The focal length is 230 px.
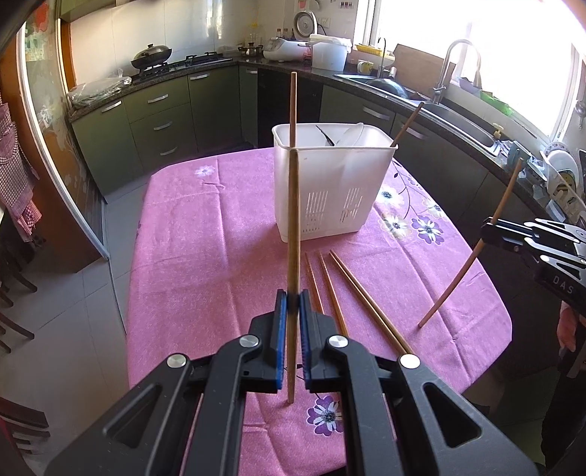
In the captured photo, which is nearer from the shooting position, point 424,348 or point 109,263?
point 424,348

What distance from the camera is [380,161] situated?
0.250 metres

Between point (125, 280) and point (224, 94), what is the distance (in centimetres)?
145.2

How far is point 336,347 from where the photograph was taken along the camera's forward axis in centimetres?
7.5

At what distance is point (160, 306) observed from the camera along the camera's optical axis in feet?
0.842

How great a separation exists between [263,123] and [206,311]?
4.985 feet

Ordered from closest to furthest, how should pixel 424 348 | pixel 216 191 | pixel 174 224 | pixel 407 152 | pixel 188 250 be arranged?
1. pixel 424 348
2. pixel 188 250
3. pixel 174 224
4. pixel 216 191
5. pixel 407 152

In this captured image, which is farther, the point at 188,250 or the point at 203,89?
the point at 203,89

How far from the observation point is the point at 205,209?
1.226 feet

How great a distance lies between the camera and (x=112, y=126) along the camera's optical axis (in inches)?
40.97

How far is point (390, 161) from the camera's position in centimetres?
25.3

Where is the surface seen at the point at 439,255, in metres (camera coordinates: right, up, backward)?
(0.252, -0.030, -0.340)

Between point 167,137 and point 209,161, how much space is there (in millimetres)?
1324

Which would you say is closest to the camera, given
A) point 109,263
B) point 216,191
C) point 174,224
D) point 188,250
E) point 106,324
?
point 188,250

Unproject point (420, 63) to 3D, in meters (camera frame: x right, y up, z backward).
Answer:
(0.723, 0.990, -0.865)

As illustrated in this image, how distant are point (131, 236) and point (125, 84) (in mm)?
1068

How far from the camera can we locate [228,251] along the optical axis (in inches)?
12.64

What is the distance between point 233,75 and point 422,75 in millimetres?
1301

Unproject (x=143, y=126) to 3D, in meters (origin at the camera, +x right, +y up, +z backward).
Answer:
(-1.036, 0.781, -1.210)

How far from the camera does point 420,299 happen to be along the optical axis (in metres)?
0.288

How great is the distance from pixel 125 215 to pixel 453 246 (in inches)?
69.44

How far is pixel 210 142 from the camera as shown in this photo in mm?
1695

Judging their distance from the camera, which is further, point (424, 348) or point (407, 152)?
point (407, 152)
